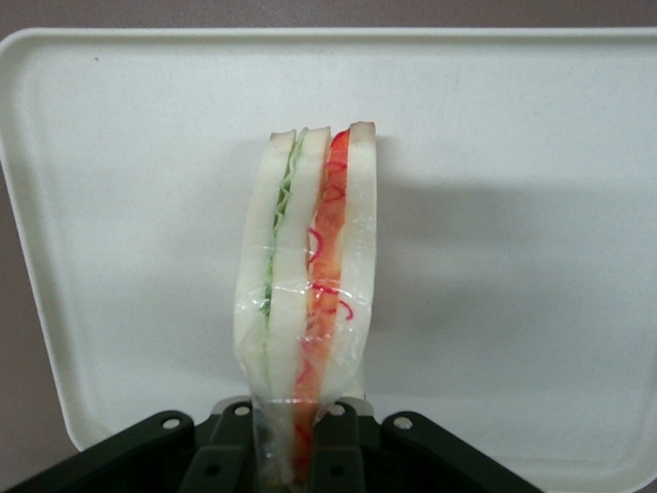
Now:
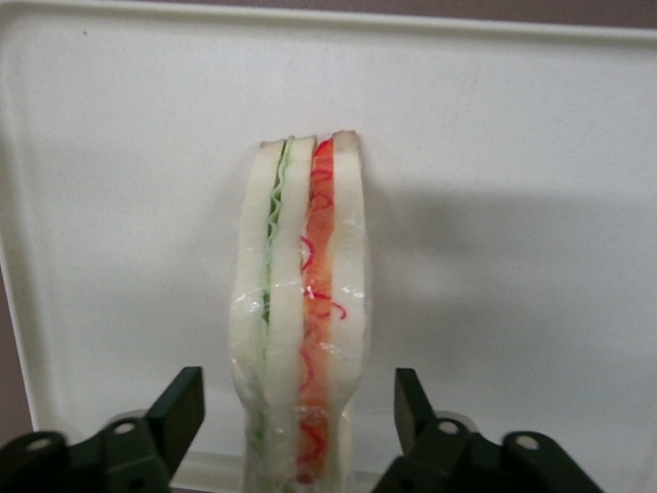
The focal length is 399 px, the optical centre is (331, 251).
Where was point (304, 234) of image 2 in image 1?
[312, 226]
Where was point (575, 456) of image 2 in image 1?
[571, 421]
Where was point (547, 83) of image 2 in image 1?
[522, 80]
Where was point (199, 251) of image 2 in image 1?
[212, 253]
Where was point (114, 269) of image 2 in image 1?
[133, 275]
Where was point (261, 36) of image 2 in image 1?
[258, 52]
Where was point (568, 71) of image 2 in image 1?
[540, 68]
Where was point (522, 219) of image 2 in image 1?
[507, 205]
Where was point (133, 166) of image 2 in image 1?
[147, 178]
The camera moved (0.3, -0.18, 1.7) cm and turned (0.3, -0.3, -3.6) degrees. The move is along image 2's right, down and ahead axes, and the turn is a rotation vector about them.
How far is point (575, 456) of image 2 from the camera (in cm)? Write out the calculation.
Match in image 1: (571, 421)
Lens distortion: small
Corrected for the turn = (571, 421) rotated by (-0.3, 0.3, 3.6) degrees = (563, 439)
Parallax in y = 439 - 456 = -17 px
Pixels from centre = 439 - 251 = 188 px
Depth = (focal length * move down - pixels from centre * move ahead) / parallax = (399 * (-0.18) - 188 * 1.7) / (-17) = (-71.82 - 319.6) / (-17) = -391.42 / (-17) = 23.0 cm
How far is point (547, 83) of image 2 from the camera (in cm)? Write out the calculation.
Match in image 1: (522, 80)
Lens distortion: small
Corrected for the turn = (522, 80) rotated by (-0.3, 0.3, 3.6) degrees = (534, 94)
Parallax in x = 534 - 547 = -13 px
Pixels from centre = 534 - 331 = 203 px
Depth = (focal length * move right - pixels from centre * move ahead) / parallax = (399 * 0.3 - 203 * 1.7) / (-13) = (119.7 - 345.1) / (-13) = -225.4 / (-13) = 17.3 cm
